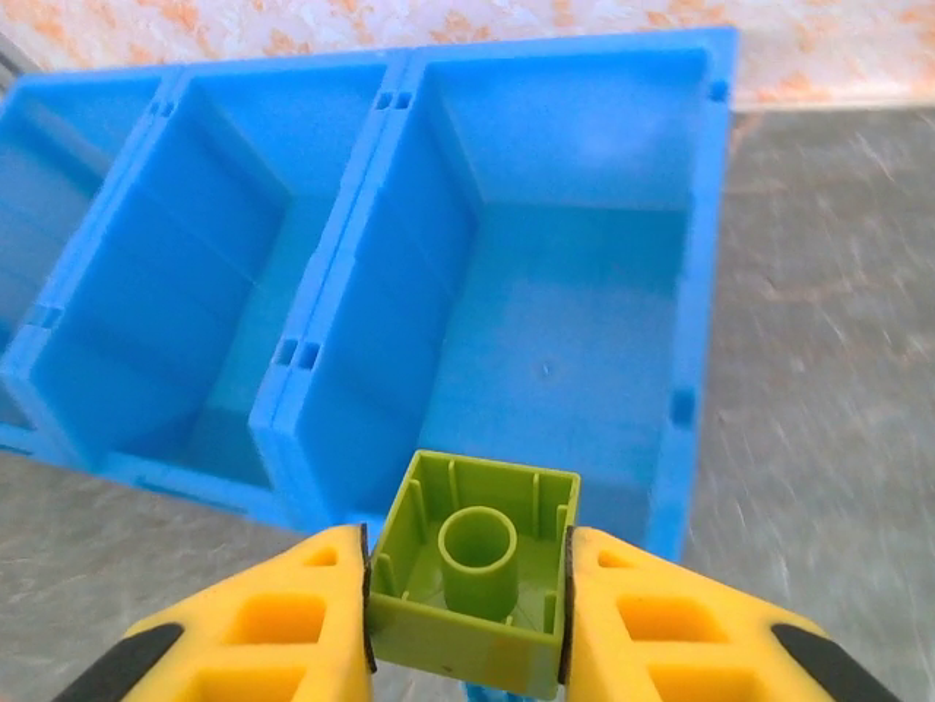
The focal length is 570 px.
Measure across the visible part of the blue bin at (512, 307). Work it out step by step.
Real size ≈ 15.0 cm
Edges: (334, 261), (711, 298)
Apparent size = sqrt((711 - 334)^2 + (298 - 261)^2) = 379 px
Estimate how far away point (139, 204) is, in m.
0.312
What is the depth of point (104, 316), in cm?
29.9
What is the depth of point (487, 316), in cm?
34.0
